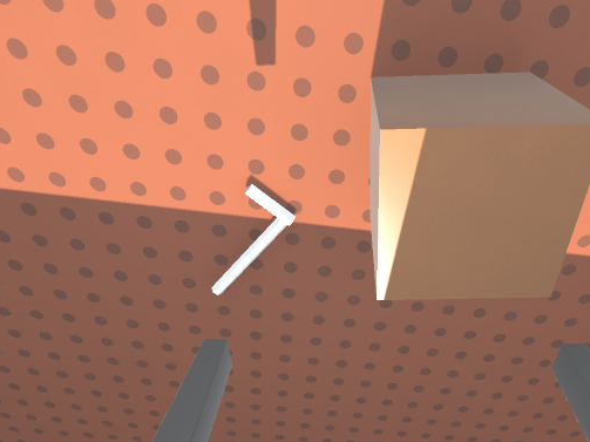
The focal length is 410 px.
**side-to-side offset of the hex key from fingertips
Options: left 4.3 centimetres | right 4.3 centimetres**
left 4.3 centimetres

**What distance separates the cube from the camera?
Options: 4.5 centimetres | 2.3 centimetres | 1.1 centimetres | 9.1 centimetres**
9.1 centimetres

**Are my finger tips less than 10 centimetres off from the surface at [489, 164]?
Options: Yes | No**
Yes

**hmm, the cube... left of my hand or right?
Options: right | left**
right

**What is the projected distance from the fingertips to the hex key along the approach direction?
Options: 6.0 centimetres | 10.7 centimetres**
6.0 centimetres

